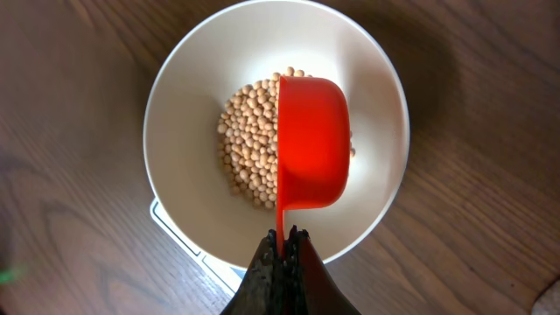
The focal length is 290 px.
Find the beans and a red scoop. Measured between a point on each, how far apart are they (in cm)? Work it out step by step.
Beans: pixel (249, 150), depth ≈ 23.2 cm
Red scoop: pixel (312, 143), depth ≈ 9.3 cm
Offset in the image plane ≈ 3.4 cm
Depth offset = 23.2 − 9.3 = 13.9 cm
Total distance = √(offset in the image plane² + depth offset²) = √(3.4² + 13.9²) = 14.3 cm
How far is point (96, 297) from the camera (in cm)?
33.2
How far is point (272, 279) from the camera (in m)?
0.065
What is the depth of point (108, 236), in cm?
32.7
